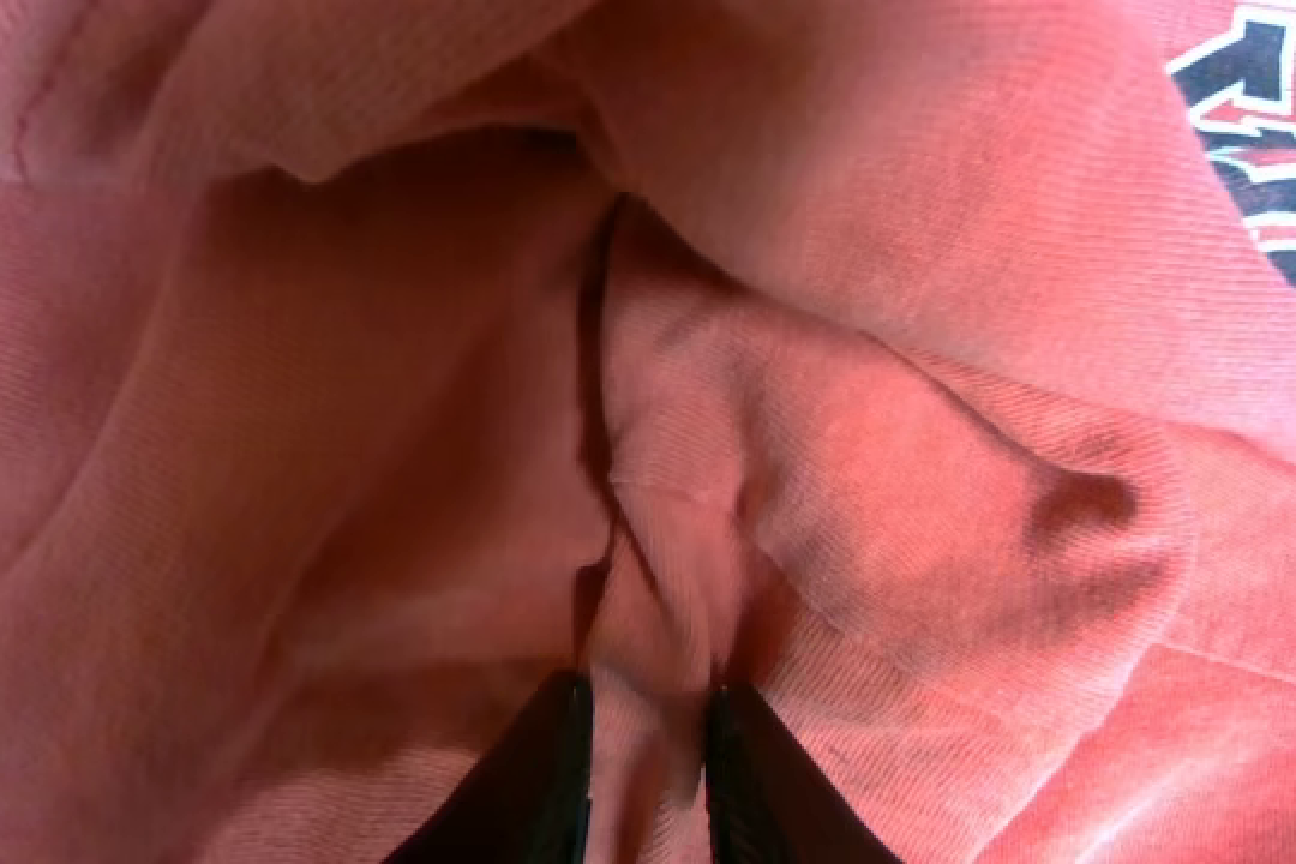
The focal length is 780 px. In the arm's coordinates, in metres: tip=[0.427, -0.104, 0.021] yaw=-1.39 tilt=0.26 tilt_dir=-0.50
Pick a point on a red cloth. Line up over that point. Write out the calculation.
Red cloth: pixel (910, 385)
Where the gripper would land: (649, 709)
Gap right in the picture ≈ 0.029 m
Gap up in the picture ≈ 0.040 m
Picture right, in the arm's axes = (cos(yaw), sin(yaw)) = (cos(-1.39), sin(-1.39)) = (0.180, -0.984)
Picture up, in the arm's axes = (-sin(yaw), cos(yaw)) = (0.984, 0.180)
Move = gap right * picture right + gap up * picture up = 0.029 * (0.180, -0.984) + 0.040 * (0.984, 0.180) = (0.045, -0.021) m
New position = tip + move = (0.427, -0.104) + (0.045, -0.021) = (0.472, -0.125) m
Distance to move = sqrt(0.045^2 + (-0.021)^2) = 0.050 m
Lined up before moving (within 0.02 m)? 0.050 >= 0.02, so no
